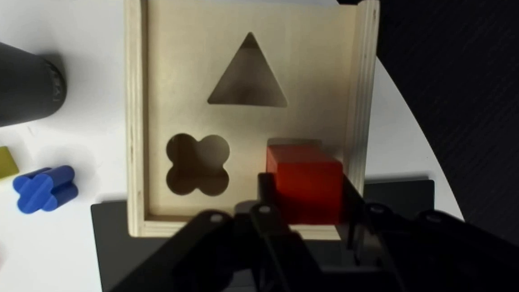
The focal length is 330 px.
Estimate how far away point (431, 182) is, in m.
0.334
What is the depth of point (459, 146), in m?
1.196
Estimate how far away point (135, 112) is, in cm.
18.4
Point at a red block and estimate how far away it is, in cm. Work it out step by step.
Location: (308, 172)
Edges: (275, 184), (342, 184)
Span in pixels = 342 - 275 = 67 px
Physical span: about 2.9 cm
Depth = focal length * physical span / span in pixels = 330 * 2.9 / 67 = 14.3 cm
